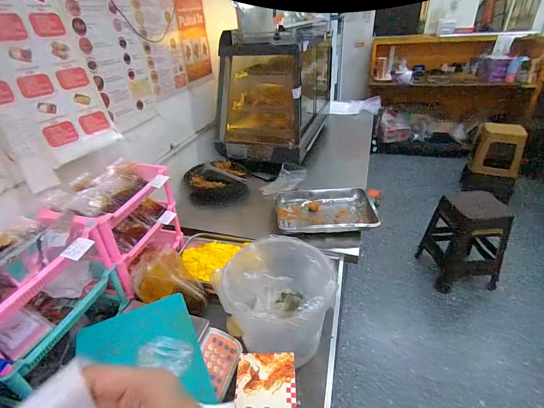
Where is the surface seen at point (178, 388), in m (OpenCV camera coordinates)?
(-0.061, 0.120, 0.196)

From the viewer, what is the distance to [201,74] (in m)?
1.536

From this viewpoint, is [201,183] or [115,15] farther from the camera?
[201,183]

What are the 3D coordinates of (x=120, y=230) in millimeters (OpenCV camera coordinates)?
(-444, 77, 884)

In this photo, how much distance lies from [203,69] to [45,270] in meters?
1.247

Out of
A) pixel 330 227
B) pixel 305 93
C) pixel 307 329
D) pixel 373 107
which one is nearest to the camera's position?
pixel 307 329

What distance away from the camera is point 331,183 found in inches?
98.45

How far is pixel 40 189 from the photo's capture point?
796 millimetres

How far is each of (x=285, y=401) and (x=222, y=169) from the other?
113.2 centimetres

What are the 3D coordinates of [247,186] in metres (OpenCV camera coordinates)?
(-0.121, -0.089, 1.513)

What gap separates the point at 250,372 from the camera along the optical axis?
1.863 feet

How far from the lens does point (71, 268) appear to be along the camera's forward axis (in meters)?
0.733

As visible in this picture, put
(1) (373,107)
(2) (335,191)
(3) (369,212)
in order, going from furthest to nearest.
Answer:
(1) (373,107)
(2) (335,191)
(3) (369,212)

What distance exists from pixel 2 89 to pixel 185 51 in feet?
2.769

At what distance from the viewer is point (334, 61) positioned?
2.354 metres

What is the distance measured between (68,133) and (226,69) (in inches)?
29.97

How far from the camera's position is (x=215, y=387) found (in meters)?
0.664

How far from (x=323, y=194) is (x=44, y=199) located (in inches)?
39.23

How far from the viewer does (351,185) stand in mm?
2430

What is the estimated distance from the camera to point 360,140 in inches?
88.61

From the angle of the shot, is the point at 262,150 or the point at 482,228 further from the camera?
the point at 482,228

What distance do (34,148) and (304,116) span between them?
54.03 inches

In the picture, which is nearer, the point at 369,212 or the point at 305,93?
the point at 369,212
